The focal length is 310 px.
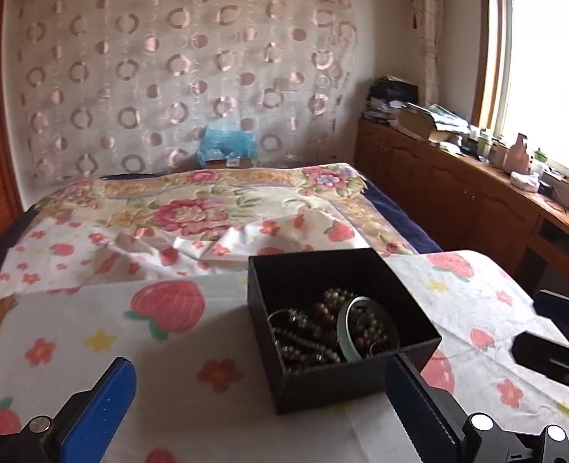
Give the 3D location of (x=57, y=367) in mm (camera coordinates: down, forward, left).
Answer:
(113, 196, 197)

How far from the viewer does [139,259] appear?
641mm

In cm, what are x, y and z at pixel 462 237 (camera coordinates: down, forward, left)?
(0.4, 141.1, -91.9)

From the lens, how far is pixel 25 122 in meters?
1.411

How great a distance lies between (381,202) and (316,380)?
118.6 cm

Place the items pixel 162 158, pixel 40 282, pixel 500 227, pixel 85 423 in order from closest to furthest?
pixel 85 423 → pixel 40 282 → pixel 500 227 → pixel 162 158

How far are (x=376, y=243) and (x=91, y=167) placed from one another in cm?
181.1

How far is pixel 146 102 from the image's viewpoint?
169.8 centimetres

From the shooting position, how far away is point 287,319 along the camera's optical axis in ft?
0.865

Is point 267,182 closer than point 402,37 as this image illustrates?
Yes

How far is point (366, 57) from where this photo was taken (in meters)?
1.971

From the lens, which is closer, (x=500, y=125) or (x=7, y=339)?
(x=7, y=339)

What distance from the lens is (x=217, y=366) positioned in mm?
230

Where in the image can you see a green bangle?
(349, 329)

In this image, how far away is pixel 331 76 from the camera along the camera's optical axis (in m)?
1.957

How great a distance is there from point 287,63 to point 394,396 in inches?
83.39

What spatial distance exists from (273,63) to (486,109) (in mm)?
1403

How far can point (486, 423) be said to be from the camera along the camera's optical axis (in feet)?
0.185
